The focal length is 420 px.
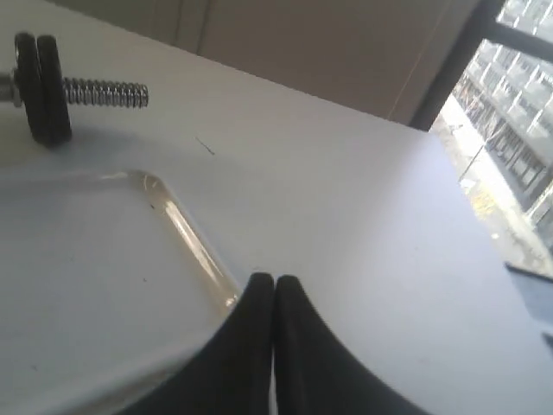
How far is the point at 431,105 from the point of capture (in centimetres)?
97.4

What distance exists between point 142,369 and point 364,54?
800 mm

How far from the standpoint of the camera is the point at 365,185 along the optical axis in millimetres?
526

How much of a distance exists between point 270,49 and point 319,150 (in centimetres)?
41.2

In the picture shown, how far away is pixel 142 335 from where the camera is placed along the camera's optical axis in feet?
0.955

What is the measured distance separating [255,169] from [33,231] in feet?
0.770

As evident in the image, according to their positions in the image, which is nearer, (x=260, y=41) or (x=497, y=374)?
(x=497, y=374)

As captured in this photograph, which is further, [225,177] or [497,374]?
[225,177]

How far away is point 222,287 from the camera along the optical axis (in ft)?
1.115

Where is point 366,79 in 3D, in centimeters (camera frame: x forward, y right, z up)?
(94.4, 20.3, 23.9)

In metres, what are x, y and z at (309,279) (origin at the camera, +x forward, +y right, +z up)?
(0.370, 0.030, -0.079)

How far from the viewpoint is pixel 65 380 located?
256mm

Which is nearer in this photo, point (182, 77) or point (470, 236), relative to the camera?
point (470, 236)

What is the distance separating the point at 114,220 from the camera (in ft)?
1.225

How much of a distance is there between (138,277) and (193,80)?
406 mm

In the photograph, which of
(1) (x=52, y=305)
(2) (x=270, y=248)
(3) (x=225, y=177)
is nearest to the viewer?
(1) (x=52, y=305)

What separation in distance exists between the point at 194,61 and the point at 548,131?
160.4 centimetres

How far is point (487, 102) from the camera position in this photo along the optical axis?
1.973 meters

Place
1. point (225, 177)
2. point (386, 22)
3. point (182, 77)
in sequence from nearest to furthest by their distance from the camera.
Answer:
point (225, 177) < point (182, 77) < point (386, 22)

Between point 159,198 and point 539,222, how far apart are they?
70.80 inches

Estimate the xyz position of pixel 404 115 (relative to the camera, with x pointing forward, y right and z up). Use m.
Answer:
(0.996, 0.302, 0.169)

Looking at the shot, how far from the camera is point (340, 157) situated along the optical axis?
572mm

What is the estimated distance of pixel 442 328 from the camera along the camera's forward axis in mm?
358
